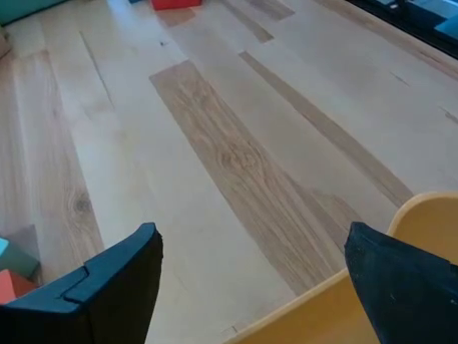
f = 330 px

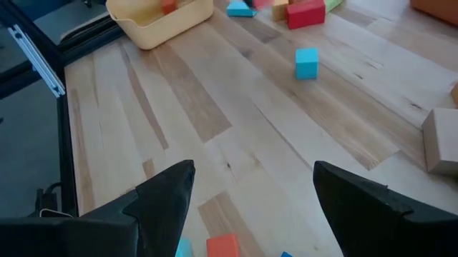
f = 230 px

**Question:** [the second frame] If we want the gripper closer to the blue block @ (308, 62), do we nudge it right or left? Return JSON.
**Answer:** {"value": "right"}

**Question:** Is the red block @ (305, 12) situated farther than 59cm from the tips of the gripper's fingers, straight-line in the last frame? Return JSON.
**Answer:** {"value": false}

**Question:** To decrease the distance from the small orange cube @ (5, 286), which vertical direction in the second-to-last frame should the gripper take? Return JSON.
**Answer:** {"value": "down"}

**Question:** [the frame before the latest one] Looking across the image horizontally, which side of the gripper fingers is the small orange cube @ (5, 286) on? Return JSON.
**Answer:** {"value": "left"}

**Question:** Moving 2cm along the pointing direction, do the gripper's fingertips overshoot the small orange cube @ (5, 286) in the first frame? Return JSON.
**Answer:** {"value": false}

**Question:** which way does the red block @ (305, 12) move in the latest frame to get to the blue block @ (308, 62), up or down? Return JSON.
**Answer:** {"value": "down"}

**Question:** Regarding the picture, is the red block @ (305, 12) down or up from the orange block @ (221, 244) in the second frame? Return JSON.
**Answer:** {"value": "up"}

